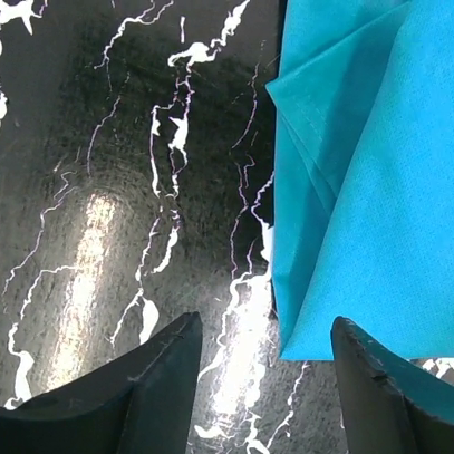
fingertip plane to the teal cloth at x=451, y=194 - 5.8 cm
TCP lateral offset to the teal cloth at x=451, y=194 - 7.5 cm to the right
